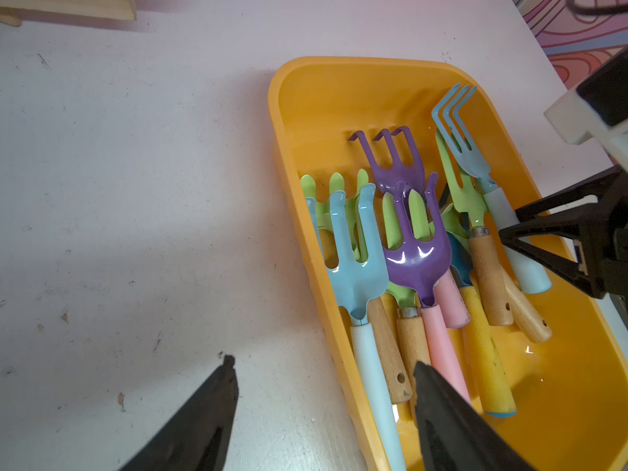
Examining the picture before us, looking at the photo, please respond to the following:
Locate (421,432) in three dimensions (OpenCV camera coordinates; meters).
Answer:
(0.036, 0.062, 0.088)

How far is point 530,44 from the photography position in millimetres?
515

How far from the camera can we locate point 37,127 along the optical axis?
20.3 centimetres

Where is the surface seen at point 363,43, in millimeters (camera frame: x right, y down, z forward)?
(68, -245, 352)

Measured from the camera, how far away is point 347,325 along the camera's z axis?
220 mm

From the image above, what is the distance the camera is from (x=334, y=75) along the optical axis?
230 mm

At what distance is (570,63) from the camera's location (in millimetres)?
533

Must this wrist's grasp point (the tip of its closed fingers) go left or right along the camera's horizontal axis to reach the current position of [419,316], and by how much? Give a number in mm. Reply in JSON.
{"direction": "right", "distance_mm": 87}

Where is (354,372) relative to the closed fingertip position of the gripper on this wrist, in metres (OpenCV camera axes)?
(0.021, 0.025, 0.057)

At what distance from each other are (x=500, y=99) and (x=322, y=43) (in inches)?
12.02

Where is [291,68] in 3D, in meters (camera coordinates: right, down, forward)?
(-0.017, -0.120, 0.200)

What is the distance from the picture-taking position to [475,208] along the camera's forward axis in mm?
255

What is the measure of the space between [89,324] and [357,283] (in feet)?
0.613

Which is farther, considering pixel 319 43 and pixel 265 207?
pixel 319 43

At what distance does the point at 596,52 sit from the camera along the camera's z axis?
1.627 ft

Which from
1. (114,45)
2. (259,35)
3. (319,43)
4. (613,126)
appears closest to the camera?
(613,126)

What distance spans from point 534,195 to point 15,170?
428 mm

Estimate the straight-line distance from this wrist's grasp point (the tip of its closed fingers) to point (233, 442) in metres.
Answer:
0.131

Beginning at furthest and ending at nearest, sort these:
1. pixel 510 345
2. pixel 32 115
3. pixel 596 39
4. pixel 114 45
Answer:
pixel 596 39
pixel 510 345
pixel 114 45
pixel 32 115

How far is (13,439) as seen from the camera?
6.04 inches

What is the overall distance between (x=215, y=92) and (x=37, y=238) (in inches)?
6.99

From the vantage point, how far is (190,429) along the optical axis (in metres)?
0.067

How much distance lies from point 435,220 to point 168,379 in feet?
0.784

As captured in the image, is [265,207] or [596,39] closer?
[265,207]

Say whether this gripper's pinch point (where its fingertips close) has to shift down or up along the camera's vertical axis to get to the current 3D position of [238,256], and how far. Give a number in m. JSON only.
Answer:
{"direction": "up", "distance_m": 0.033}

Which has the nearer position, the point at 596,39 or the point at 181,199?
the point at 181,199

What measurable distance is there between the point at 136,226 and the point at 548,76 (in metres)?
0.719
